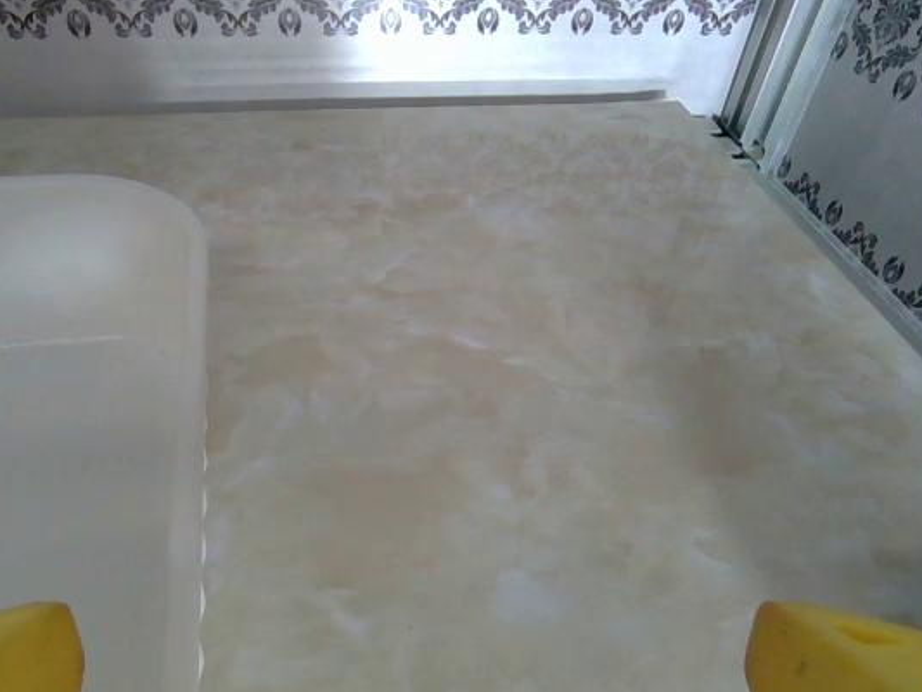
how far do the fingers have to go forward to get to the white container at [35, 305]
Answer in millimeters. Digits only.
158

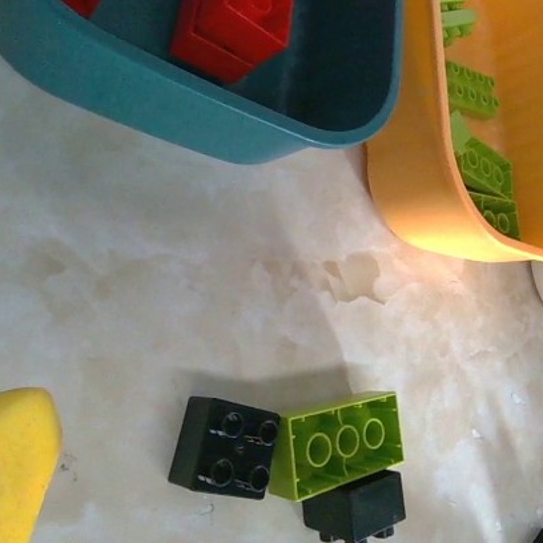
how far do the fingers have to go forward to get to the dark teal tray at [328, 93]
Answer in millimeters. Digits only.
182

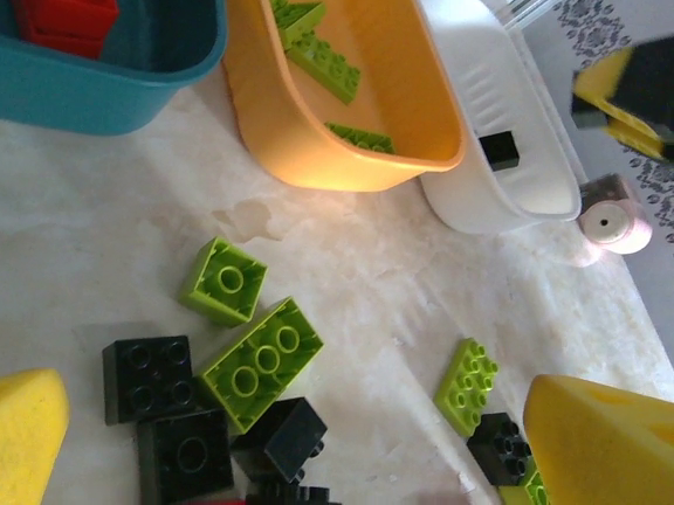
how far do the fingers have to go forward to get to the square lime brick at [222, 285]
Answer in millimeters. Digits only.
114

